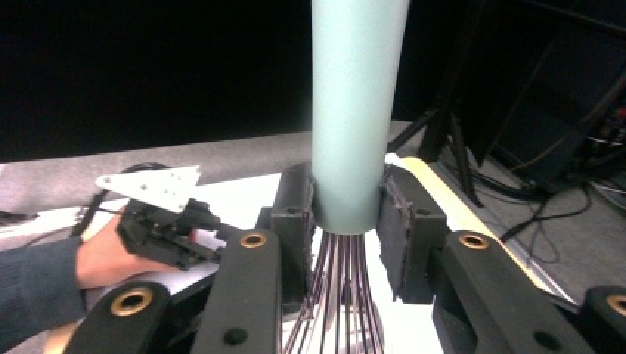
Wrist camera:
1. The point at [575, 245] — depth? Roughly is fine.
I'd say 4 feet.
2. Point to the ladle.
I can't find the ladle in this picture.
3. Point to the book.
This image doesn't seem to have a book in it.
